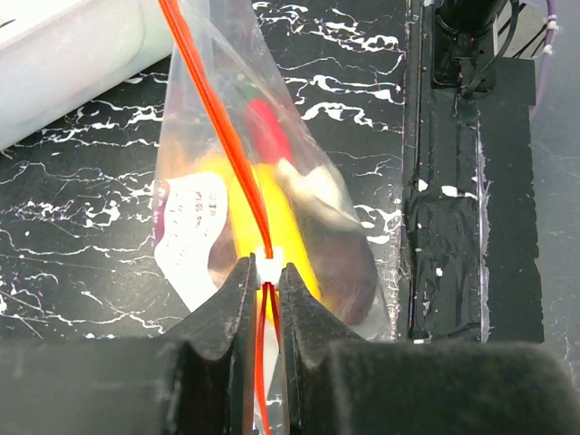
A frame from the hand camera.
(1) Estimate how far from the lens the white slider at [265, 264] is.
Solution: 13.7 centimetres
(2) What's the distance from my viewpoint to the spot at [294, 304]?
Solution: 9.9 centimetres
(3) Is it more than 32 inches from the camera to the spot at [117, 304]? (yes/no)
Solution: No
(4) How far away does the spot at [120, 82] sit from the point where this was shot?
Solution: 47.9 centimetres
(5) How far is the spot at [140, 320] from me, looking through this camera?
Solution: 39.1 centimetres
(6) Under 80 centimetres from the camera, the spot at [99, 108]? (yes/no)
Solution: Yes
